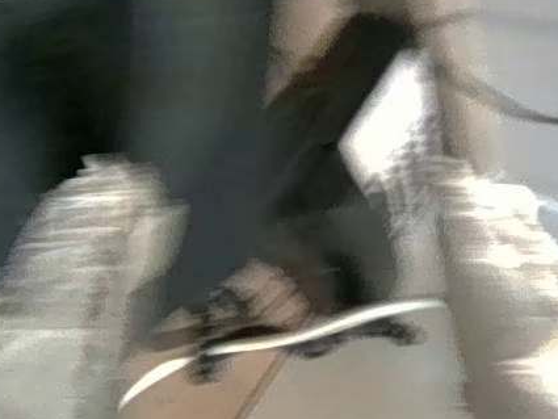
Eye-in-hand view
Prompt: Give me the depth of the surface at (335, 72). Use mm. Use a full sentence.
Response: Along the camera's viewing axis, the surface at (335, 72) is 559 mm out.

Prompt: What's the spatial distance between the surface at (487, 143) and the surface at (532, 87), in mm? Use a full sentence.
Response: The direct distance between the surface at (487, 143) and the surface at (532, 87) works out to 111 mm.

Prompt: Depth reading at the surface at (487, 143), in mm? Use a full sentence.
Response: The range from the camera to the surface at (487, 143) is 652 mm.

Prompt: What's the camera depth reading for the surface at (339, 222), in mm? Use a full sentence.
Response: In camera coordinates, the surface at (339, 222) has a depth of 516 mm.

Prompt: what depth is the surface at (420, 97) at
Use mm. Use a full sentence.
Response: The surface at (420, 97) has a depth from the camera of 574 mm.

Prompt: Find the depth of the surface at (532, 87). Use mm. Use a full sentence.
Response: The surface at (532, 87) has a depth from the camera of 545 mm.

